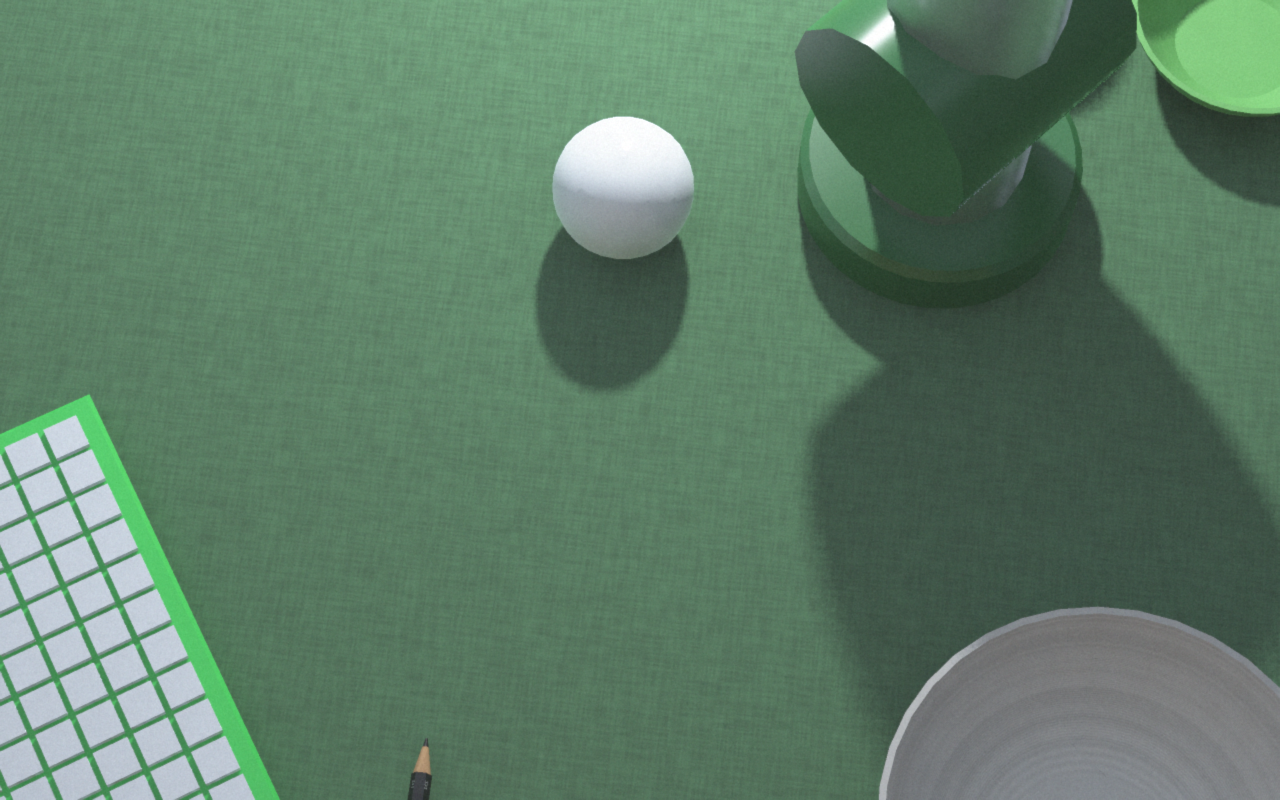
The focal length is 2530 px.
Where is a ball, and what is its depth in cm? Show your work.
Pixel: (623, 188)
Edges: (623, 117), (623, 258)
Span in pixels = 258 - 117 = 141 px
True span ~ 6.5 cm
Distance from the camera = focal length * true span / span in pixels = 2530 * 6.5 / 141 = 116.6 cm
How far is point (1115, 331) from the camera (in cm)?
119.6
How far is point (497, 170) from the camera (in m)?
1.231
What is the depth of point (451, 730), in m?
1.115
